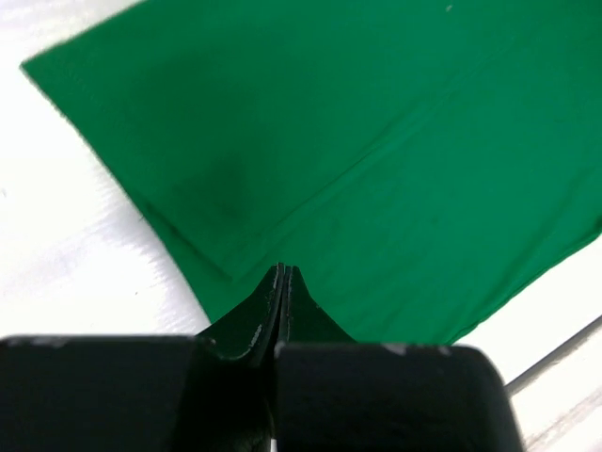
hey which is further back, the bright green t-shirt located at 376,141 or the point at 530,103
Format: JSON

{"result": "point at 530,103"}

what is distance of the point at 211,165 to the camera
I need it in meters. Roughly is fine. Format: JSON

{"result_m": 0.19}

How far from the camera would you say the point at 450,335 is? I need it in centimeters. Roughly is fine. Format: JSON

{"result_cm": 31}

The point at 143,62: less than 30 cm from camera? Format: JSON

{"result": true}

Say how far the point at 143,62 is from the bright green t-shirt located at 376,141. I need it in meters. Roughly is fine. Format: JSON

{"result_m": 0.13}

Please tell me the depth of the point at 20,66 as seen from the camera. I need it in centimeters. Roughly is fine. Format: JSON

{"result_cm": 16}

